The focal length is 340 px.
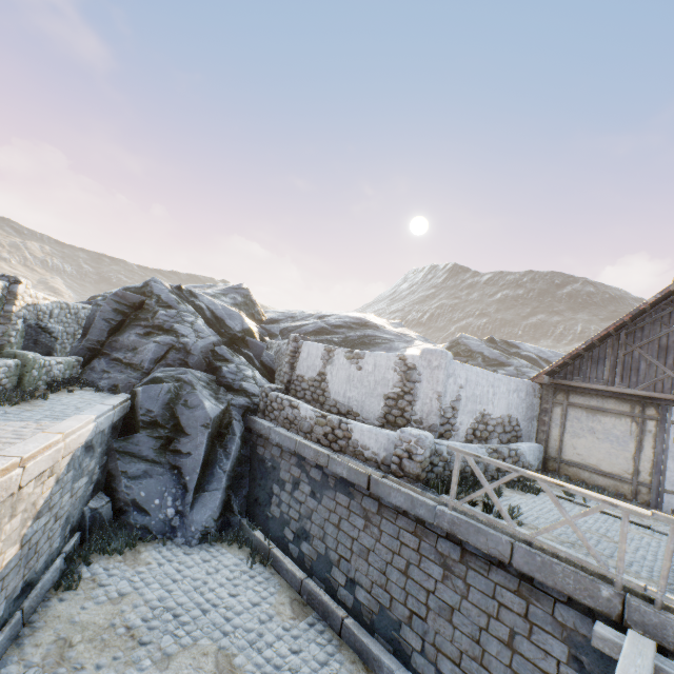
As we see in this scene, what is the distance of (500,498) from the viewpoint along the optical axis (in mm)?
7801

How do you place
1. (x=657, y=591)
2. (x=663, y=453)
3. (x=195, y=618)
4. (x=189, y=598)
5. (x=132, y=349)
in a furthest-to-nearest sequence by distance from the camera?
(x=132, y=349)
(x=663, y=453)
(x=189, y=598)
(x=195, y=618)
(x=657, y=591)

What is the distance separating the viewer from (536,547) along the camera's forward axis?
5.48 meters

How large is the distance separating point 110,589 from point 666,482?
13.6 meters

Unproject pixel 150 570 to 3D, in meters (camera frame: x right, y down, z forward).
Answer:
(-4.52, 5.64, 8.15)

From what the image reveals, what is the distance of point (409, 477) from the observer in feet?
24.5

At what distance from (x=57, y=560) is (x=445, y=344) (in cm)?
3026

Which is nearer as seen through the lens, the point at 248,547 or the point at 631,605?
the point at 631,605

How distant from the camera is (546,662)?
198 inches

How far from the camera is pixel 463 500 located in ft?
20.8

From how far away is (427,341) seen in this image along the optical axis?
2683 cm

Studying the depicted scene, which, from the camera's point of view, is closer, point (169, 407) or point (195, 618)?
point (195, 618)

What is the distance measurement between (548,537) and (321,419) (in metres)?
5.86

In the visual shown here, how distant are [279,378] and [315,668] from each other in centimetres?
912

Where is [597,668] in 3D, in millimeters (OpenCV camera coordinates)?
(3610, 4588, 4668)

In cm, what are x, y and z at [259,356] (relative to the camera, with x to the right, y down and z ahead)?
(-339, 85, 1475)

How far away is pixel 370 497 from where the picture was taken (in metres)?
7.97

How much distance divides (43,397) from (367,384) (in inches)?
357

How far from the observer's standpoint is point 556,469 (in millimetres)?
10375

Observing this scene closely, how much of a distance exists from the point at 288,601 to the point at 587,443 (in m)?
9.32

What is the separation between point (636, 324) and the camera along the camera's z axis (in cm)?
947

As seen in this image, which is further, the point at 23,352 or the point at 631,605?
the point at 23,352

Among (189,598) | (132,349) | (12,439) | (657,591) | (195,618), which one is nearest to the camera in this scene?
(657,591)
